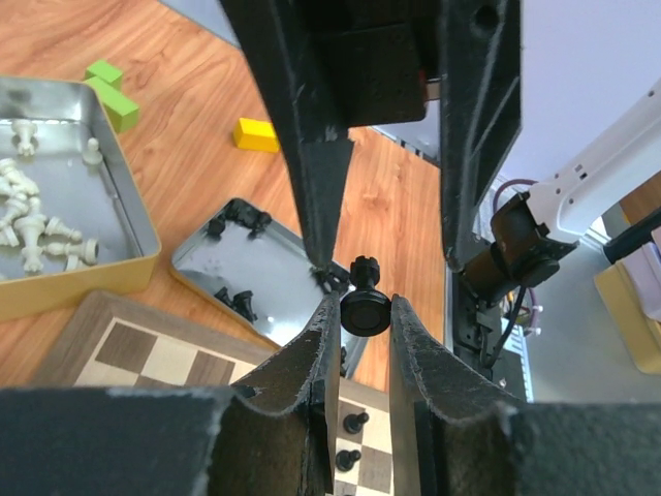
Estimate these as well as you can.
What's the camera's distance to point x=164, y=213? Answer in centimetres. 43.4
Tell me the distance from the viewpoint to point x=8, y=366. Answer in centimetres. 31.0
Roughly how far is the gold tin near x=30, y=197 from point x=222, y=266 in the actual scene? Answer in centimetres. 16.0
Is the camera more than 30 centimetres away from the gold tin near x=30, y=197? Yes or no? yes
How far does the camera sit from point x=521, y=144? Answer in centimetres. 75.9
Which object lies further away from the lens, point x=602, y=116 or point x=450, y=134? point x=602, y=116
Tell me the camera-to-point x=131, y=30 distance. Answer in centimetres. 56.4
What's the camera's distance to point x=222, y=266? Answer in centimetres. 42.7
